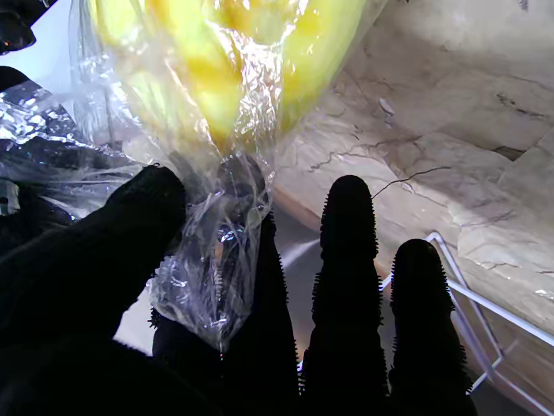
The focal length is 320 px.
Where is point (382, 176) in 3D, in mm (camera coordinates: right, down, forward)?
(81, -24, 245)

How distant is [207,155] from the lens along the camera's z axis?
102 mm

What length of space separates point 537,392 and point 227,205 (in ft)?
1.459

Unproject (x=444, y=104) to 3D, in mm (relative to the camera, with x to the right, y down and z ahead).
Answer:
(74, -46, 142)

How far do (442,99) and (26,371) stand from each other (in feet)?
0.532

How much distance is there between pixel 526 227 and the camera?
0.510ft

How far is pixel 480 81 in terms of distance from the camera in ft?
0.392

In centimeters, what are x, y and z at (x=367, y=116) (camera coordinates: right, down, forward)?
(5.6, -5.6, 19.8)

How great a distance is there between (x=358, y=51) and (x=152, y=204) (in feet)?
0.437

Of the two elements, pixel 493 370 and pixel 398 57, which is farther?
pixel 493 370

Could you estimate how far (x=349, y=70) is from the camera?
178 mm

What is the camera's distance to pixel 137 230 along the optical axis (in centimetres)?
6.9

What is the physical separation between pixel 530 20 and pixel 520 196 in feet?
0.265

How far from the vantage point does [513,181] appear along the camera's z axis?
142 millimetres

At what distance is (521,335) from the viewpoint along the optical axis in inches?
10.81

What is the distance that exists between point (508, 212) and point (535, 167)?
0.039 m

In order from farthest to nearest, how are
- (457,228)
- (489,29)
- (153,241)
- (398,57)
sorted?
(457,228) → (398,57) → (489,29) → (153,241)

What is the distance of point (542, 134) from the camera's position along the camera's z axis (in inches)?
4.54

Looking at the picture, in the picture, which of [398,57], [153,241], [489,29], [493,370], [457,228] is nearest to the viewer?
[153,241]

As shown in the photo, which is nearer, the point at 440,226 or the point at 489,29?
the point at 489,29

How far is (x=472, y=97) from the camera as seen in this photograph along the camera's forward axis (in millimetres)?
128

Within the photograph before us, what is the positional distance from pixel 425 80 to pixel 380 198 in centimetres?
15.3
